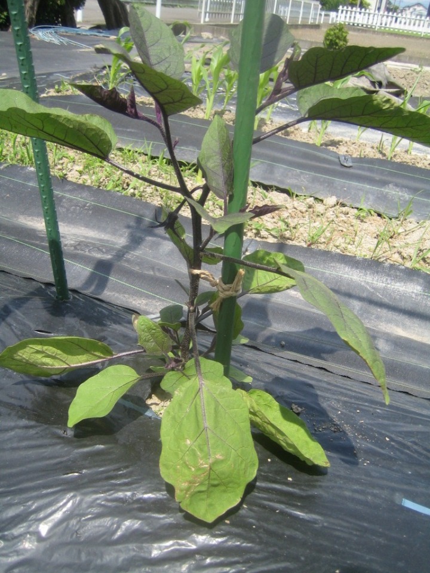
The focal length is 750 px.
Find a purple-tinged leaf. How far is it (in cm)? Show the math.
Location: (103, 96)
Endpoints: (70, 83), (126, 107)
Apparent span = √((126 − 70)² + (107 − 83)²) = 61 px
Real span ≈ 6.3 cm
Depth = focal length × real span / apparent span = 750 × 6.3 / 61 = 77.5 cm
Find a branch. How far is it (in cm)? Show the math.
Location: (143, 177)
Endpoints: (104, 160), (181, 193)
Apparent span = √((181 − 104)² + (193 − 160)²) = 84 px
Real span ≈ 9.1 cm
Depth = focal length × real span / apparent span = 750 × 9.1 / 84 = 81.2 cm
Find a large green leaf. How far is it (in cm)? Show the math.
Location: (205, 440)
Endpoints: (199, 360), (214, 519)
Apparent span = √((214 − 199)² + (519 − 360)²) = 160 px
Real span ≈ 17.0 cm
Depth = focal length × real span / apparent span = 750 × 17.0 / 160 = 79.7 cm
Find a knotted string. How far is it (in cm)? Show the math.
Location: (221, 286)
Endpoints: (190, 271), (240, 292)
Apparent span = √((240 − 190)² + (292 − 271)²) = 54 px
Real span ≈ 6.2 cm
Depth = focal length × real span / apparent span = 750 × 6.2 / 54 = 86.1 cm
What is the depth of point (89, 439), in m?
0.902
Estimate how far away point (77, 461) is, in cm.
87.2
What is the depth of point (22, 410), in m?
0.938
